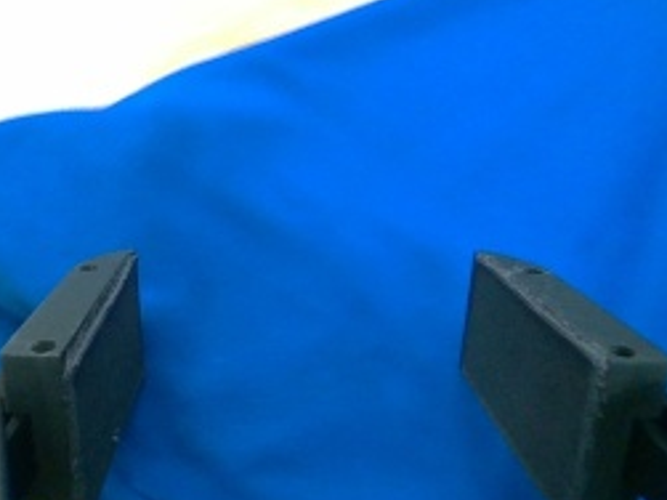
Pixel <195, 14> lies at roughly 6.6 inches from the camera.
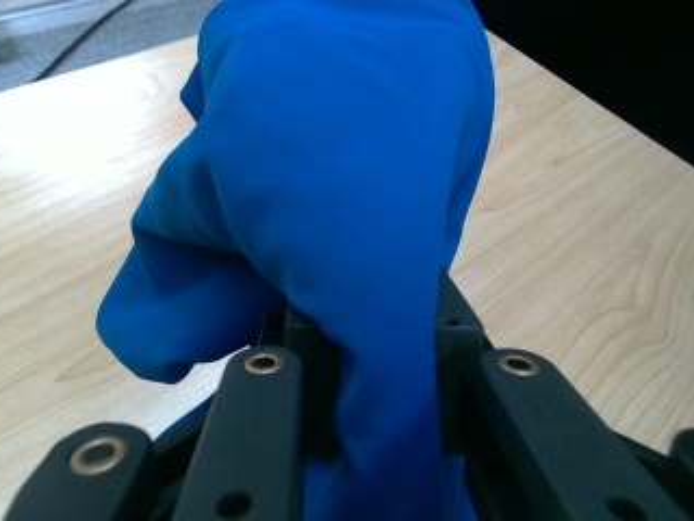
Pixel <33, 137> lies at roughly 11.4 inches from the camera.
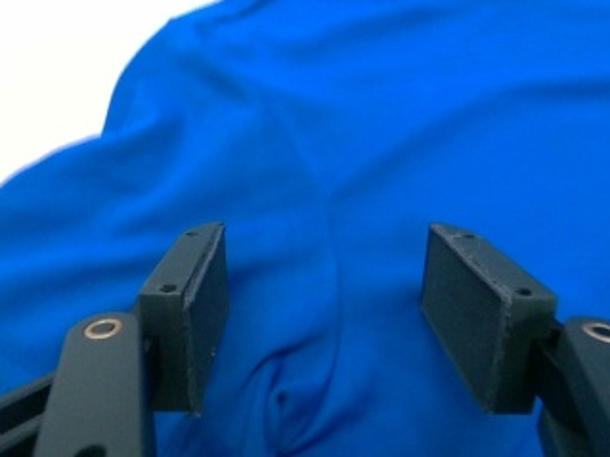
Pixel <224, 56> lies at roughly 5.8 inches from the camera.
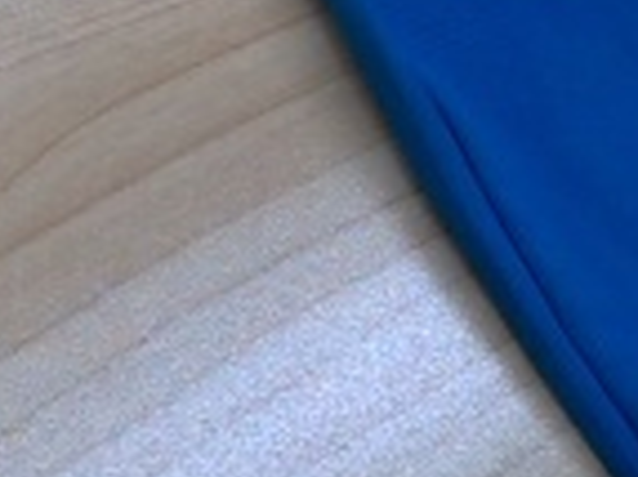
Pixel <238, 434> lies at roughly 4.0 inches from the camera.
